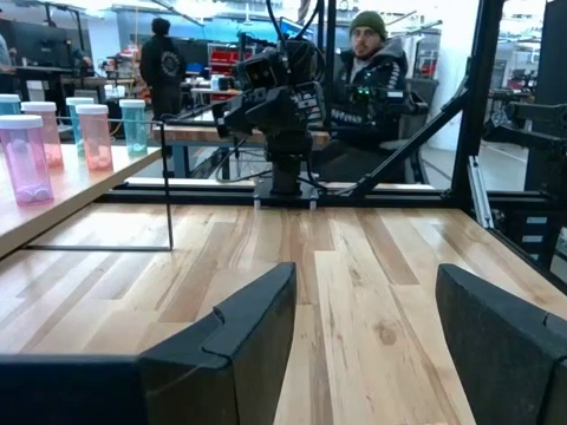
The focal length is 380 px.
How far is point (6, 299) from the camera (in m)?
0.414
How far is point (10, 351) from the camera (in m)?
0.341
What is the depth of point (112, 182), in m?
0.365
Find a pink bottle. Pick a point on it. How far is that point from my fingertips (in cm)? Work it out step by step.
Where the fingertips would meet: pixel (375, 282), depth ≈ 11.0 cm
Pink bottle: pixel (20, 128), depth ≈ 26.2 cm
Ahead = object depth - fingertip depth = 26.2 - 11.0 = 15.2 cm
Right of the fingertips ≈ -23.1 cm
Down from the fingertips ≈ -8.0 cm
Distance = √(ahead² + right² + down²) = √(15.2² + (-23.1)² + (-8.0)²) = 28.8 cm
